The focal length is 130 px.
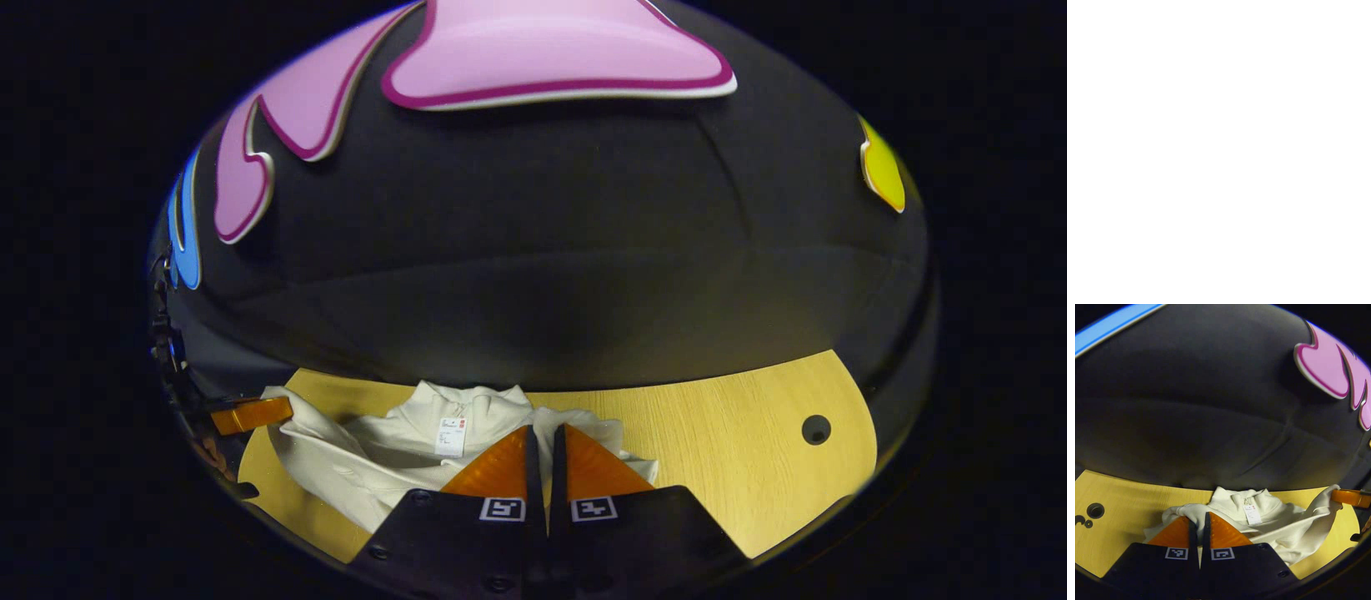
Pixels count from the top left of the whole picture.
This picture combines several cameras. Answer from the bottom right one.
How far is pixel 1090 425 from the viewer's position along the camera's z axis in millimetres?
112

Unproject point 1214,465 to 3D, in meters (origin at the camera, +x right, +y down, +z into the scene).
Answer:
(-0.013, 0.024, 0.211)

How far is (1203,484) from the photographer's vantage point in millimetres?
278

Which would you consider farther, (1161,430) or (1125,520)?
(1125,520)

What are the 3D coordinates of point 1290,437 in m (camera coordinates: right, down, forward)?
(0.097, -0.023, 0.169)

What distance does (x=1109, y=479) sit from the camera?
260 millimetres

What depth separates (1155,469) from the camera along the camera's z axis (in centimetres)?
21.7

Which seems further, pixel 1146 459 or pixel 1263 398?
pixel 1146 459

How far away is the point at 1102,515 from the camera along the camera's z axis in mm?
169

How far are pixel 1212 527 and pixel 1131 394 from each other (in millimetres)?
164

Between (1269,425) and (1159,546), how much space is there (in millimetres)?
168

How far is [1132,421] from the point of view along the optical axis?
12.4cm

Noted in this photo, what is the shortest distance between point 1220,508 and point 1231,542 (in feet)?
0.703

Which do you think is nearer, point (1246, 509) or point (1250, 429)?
point (1250, 429)

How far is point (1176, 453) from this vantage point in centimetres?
18.0

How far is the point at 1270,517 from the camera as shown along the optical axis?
280 mm

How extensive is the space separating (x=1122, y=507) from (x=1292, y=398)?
0.384m

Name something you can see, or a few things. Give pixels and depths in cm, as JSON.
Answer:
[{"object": "table", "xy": [1123, 510], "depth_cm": 20.7}]
